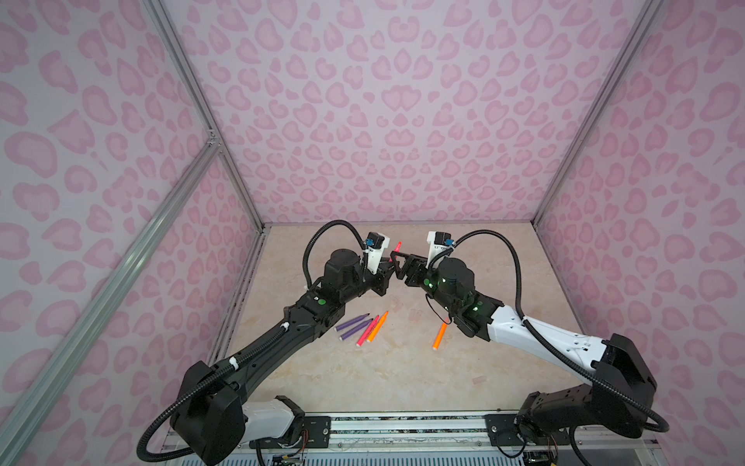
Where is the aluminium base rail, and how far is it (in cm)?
(315, 431), 74.4 cm
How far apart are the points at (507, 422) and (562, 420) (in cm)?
22.0
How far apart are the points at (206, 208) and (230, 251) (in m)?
0.19
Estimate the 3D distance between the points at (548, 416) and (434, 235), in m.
0.44
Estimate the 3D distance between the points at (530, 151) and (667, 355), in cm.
70.3
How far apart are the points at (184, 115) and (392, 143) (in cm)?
62.0
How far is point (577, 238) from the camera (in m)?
1.03
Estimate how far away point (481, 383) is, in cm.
82.9
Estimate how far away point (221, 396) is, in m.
0.40
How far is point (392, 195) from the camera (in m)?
1.16
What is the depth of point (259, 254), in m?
1.16
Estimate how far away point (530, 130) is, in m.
0.96
